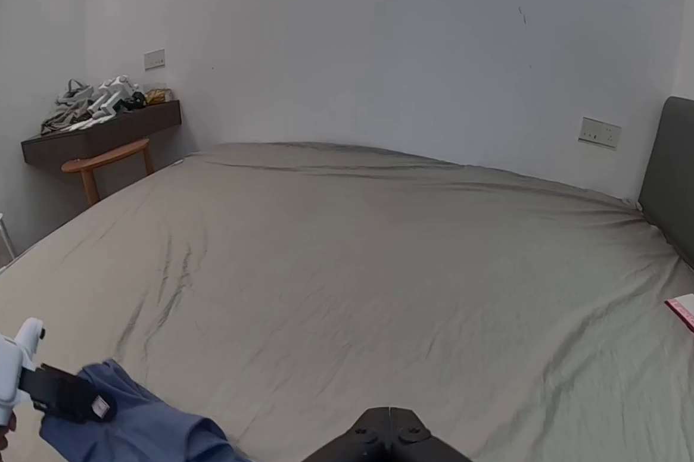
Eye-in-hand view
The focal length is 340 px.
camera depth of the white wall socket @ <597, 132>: 113.4 centimeters
